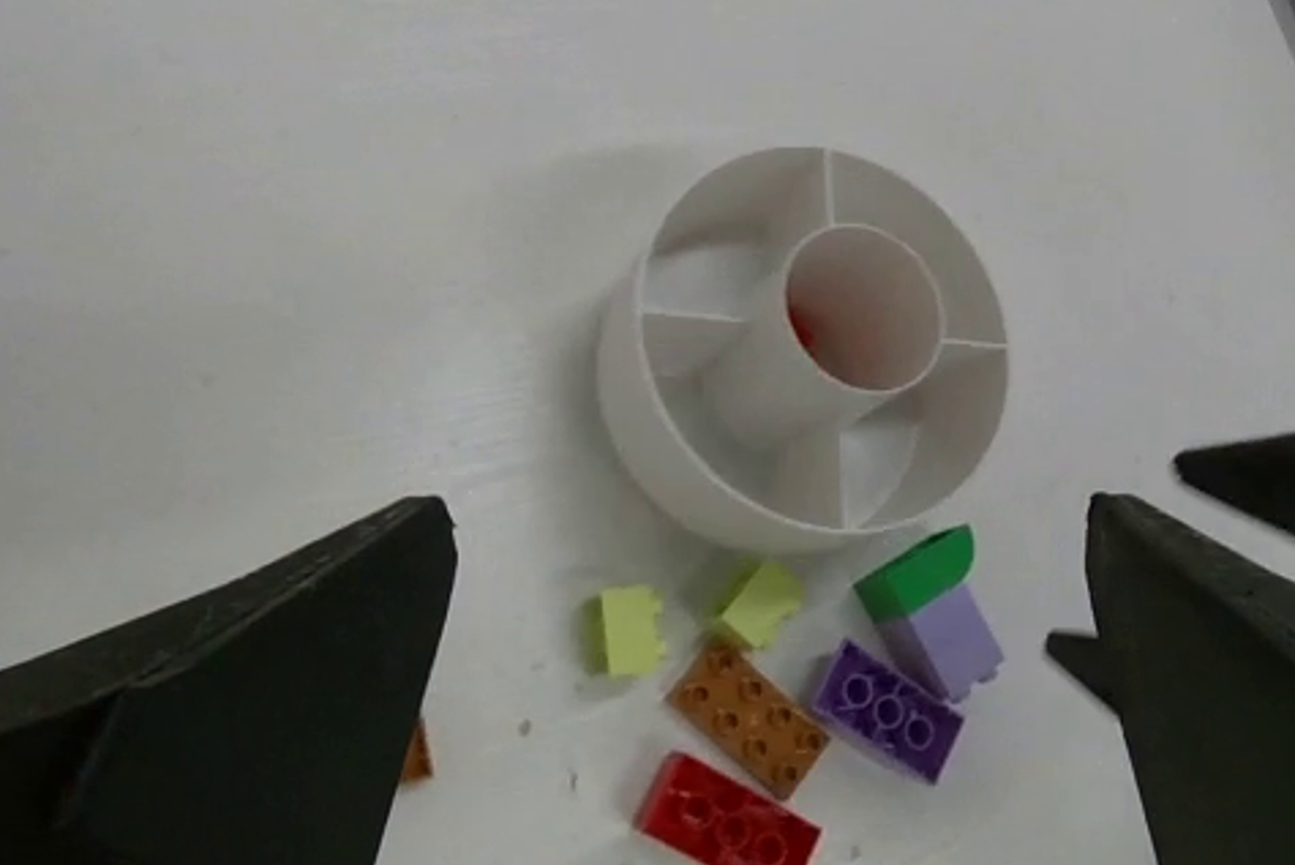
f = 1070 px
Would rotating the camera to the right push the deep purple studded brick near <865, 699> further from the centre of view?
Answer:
no
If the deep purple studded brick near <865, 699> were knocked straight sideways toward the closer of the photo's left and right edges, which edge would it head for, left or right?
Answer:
right
